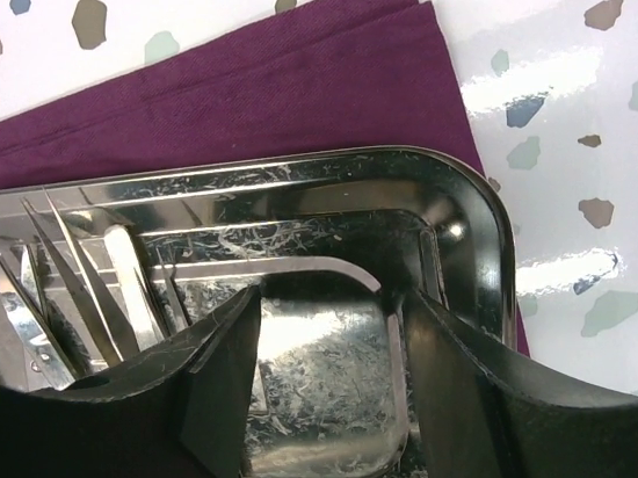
(1) Which one is closer up, the spot at pixel (143, 164) or the spot at pixel (2, 318)?
Solution: The spot at pixel (143, 164)
(2) Does this frame include the slim silver tweezers?
Solution: Yes
(3) Determine whether the shiny rectangular steel tray @ (481, 225) or the spot at pixel (7, 310) is closer to the camera.
Solution: The shiny rectangular steel tray @ (481, 225)
(4) How far into the scene is the spot at pixel (20, 198), counting from the camera?
Solution: Approx. 6.3 inches
